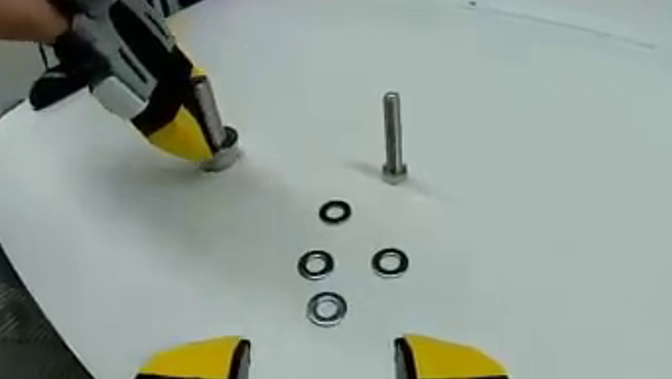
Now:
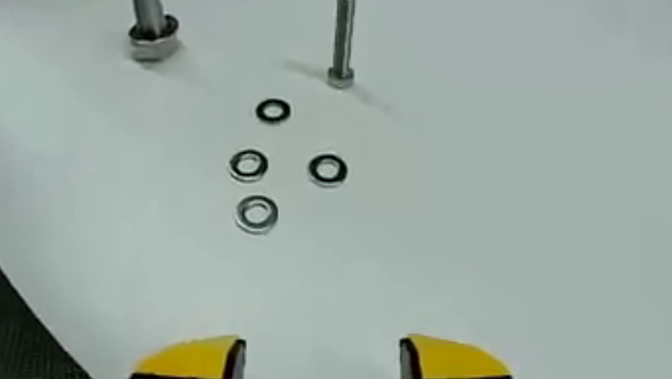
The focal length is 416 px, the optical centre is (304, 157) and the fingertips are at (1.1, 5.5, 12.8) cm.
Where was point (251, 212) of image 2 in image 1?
[322, 308]
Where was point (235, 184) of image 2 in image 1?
[305, 283]
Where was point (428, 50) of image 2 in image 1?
[475, 134]
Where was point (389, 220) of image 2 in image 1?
[451, 302]
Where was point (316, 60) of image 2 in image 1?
[370, 158]
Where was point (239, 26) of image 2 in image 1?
[295, 132]
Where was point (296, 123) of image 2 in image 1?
[357, 221]
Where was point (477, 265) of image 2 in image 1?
[537, 334]
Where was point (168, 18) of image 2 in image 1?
[227, 130]
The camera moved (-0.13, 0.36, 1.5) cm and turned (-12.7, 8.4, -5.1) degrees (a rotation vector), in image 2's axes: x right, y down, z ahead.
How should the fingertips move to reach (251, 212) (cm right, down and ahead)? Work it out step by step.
In image 1: (322, 308)
Lens distortion: small
Without the rotation = (322, 308) rotated by (12.7, -8.4, 5.1) degrees = (252, 209)
Parallax in y = 209 − 212 = -3 px, too small to triangulate
Estimated depth ≈ 19.1 cm
Right of the camera = (x − centre x) × depth / focal length = (251 − 304) × 19.1 / 416 = -2.4 cm
Down from the camera = (y − centre y) × depth / focal length = (212 − 157) × 19.1 / 416 = 2.5 cm
From the fingertips = (right, down, depth) − fingertips = (-2.4, 2.5, 19.1) − (1.1, 5.5, 12.8) = (-3.5, -3.0, 6.3) cm
Between the fingers? no
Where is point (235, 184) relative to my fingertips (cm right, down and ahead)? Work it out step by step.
In image 1: (305, 283)
Lens distortion: small
Without the rotation = (305, 283) rotated by (12.7, -8.4, 5.1) degrees = (238, 185)
Parallax in x = 238 − 235 = 3 px, too small to triangulate
Estimated depth ≈ 20.2 cm
Right of the camera = (x − centre x) × depth / focal length = (235 − 304) × 20.2 / 416 = -3.4 cm
Down from the camera = (y − centre y) × depth / focal length = (184 − 157) × 20.2 / 416 = 1.3 cm
From the fingertips = (right, down, depth) − fingertips = (-3.4, 1.3, 20.2) − (1.1, 5.5, 12.8) = (-4.5, -4.2, 7.4) cm
Between the fingers? no
